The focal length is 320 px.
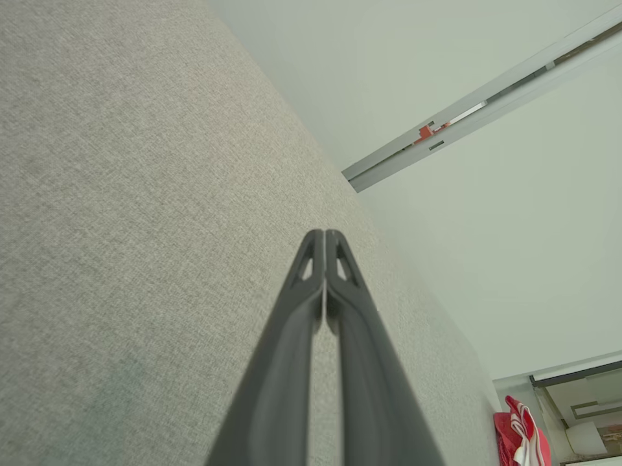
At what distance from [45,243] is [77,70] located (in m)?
0.113

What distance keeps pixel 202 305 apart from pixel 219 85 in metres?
0.212

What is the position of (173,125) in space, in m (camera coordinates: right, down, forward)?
(-0.098, -0.078, 0.225)

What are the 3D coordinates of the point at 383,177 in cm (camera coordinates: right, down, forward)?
(18.6, -14.3, 79.6)

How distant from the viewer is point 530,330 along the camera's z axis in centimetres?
101.6

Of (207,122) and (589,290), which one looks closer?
(207,122)

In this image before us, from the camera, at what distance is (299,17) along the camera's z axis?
61.8 centimetres

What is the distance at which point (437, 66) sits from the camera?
625 mm

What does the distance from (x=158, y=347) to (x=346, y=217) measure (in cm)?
27.0

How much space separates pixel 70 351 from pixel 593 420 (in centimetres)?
544.7

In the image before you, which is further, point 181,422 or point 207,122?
point 207,122

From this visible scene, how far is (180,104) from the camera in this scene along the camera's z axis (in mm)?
239

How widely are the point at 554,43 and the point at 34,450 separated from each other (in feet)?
2.785

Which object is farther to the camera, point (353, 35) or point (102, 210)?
point (353, 35)

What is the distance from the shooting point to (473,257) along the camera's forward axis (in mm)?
890

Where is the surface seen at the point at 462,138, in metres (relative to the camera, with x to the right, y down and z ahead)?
(0.346, -0.216, 0.706)

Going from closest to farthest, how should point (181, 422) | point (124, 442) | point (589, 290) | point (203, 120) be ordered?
point (124, 442) → point (181, 422) → point (203, 120) → point (589, 290)

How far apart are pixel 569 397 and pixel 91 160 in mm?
5148

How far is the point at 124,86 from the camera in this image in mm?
205

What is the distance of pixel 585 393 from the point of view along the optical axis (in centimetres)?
362.9

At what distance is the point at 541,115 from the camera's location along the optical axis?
2.121ft

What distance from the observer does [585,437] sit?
3.497 meters

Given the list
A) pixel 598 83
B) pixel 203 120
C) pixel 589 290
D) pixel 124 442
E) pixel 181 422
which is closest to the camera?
pixel 124 442
